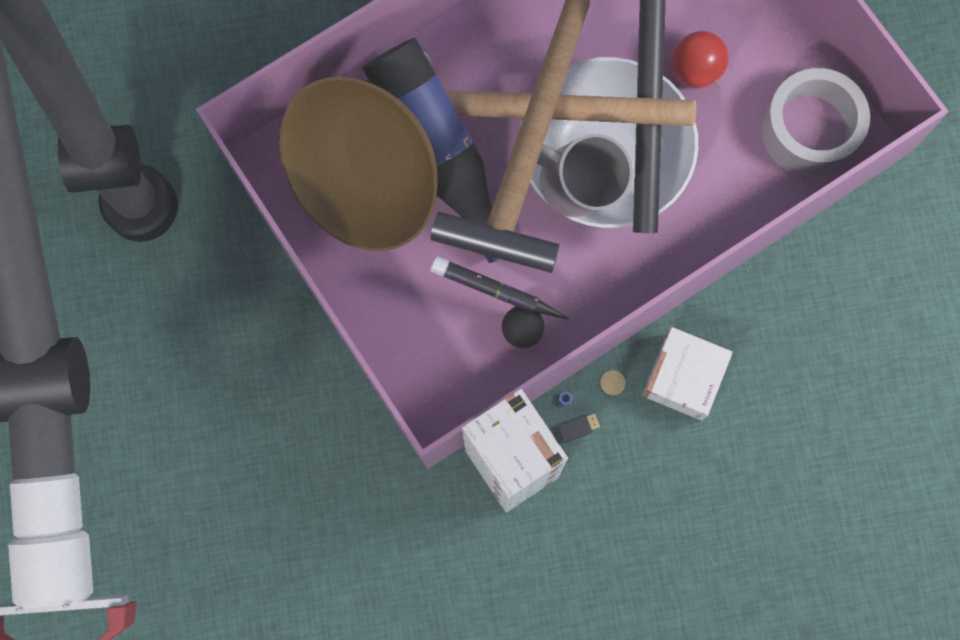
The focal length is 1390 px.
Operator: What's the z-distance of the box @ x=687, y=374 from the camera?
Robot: around 1.36 m
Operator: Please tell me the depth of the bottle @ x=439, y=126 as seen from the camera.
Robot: around 1.34 m
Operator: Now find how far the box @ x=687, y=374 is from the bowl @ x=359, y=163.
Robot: around 0.39 m
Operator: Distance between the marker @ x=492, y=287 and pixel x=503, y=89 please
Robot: around 0.23 m
